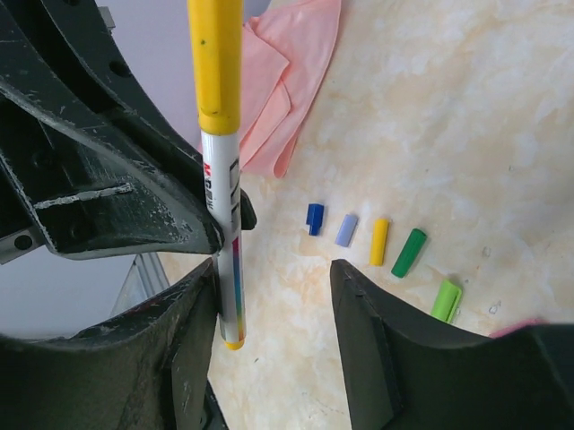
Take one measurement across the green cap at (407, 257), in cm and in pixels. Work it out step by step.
Actual size ≈ 4.1 cm
Endpoints: (398, 276), (421, 230)
Size in pixels = sqrt((421 - 398)^2 + (276 - 230)^2) = 51 px
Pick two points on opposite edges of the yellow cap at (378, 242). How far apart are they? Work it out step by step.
Actual size ≈ 4.1 cm
Endpoints: (375, 265), (382, 218)
Size in pixels = sqrt((382 - 375)^2 + (265 - 218)^2) = 48 px
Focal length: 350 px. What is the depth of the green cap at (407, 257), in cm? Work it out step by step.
Distance = focal length * actual size / size in pixels = 350 * 4.1 / 51 = 28.1 cm
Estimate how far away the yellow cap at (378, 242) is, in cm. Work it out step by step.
Distance = focal length * actual size / size in pixels = 350 * 4.1 / 48 = 29.9 cm
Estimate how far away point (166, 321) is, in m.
0.082
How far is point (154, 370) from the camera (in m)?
0.065
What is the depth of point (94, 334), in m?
0.074
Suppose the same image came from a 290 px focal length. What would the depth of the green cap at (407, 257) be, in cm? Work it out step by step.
Distance = focal length * actual size / size in pixels = 290 * 4.1 / 51 = 23.3 cm
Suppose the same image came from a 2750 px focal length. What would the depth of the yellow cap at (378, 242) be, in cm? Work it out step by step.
Distance = focal length * actual size / size in pixels = 2750 * 4.1 / 48 = 234.9 cm
